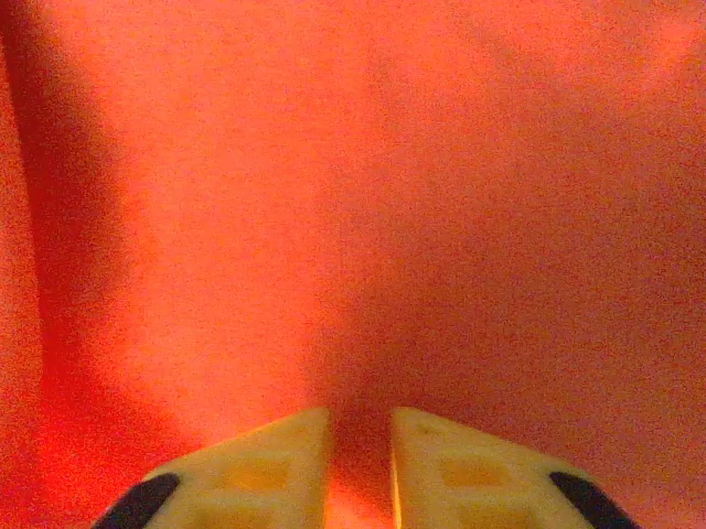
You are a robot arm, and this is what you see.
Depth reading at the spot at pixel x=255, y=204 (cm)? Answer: 11.0 cm
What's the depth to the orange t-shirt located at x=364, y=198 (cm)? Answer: 10.4 cm
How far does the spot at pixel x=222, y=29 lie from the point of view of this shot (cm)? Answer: 11.3 cm
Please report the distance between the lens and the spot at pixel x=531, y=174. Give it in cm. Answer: 9.4 cm
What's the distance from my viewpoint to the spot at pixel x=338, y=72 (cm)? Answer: 10.6 cm
